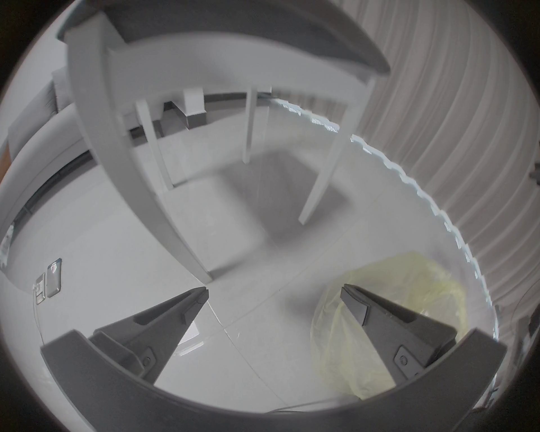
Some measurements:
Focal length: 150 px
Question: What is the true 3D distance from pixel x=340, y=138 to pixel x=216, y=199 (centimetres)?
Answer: Best guess: 40.7 centimetres.

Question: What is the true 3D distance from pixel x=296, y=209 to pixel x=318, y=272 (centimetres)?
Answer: Best guess: 22.5 centimetres.

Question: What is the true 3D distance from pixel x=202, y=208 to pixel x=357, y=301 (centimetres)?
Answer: Best guess: 47.1 centimetres.

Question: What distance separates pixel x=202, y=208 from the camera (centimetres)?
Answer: I'd estimate 44.7 centimetres.

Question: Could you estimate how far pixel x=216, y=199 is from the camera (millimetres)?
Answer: It's 478 millimetres away.

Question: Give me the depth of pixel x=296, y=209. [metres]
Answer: 0.505 metres or so.

